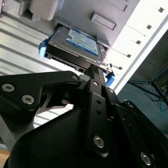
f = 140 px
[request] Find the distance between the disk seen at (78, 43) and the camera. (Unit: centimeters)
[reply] 23.0 centimeters
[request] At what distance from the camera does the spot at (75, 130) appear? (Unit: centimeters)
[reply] 7.4 centimeters
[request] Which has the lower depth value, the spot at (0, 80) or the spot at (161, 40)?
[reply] the spot at (0, 80)
